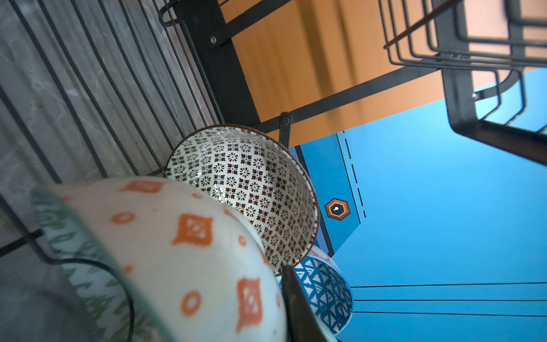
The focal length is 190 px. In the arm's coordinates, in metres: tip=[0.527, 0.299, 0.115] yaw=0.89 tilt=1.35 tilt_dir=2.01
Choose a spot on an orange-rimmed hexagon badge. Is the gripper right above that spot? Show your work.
Orange-rimmed hexagon badge: pixel (337, 208)
Where the gripper would land: (141, 285)
Error right in the picture ~ 0.277 m
Error up in the picture ~ 0.132 m
Picture right, in the arm's axes = (cos(yaw), sin(yaw)) = (cos(0.89), sin(0.89)) = (0.629, 0.777)
Picture up, in the arm's axes = (-sin(yaw), cos(yaw)) = (-0.777, 0.629)
Move = error right * picture right + error up * picture up = 0.277 * (0.629, 0.777) + 0.132 * (-0.777, 0.629) = (0.072, 0.298) m
New position = tip + move = (0.527, 0.299) + (0.072, 0.298) = (0.599, 0.597) m
Length of the move = sqrt(0.072**2 + 0.298**2) = 0.307 m
Lined up (within 0.02 m)? 0.307 >= 0.02, so no
